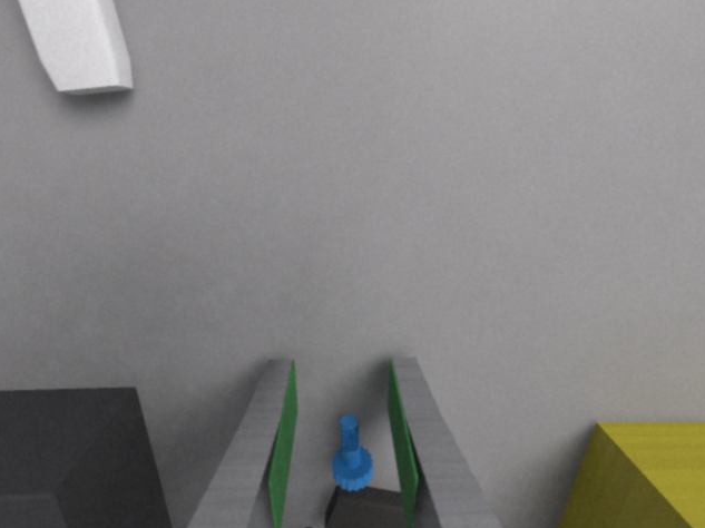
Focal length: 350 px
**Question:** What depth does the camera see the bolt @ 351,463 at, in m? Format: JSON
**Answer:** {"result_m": 0.119}

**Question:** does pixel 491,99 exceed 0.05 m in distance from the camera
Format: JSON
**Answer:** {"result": true}

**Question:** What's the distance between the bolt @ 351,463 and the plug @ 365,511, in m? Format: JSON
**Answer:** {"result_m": 0.028}

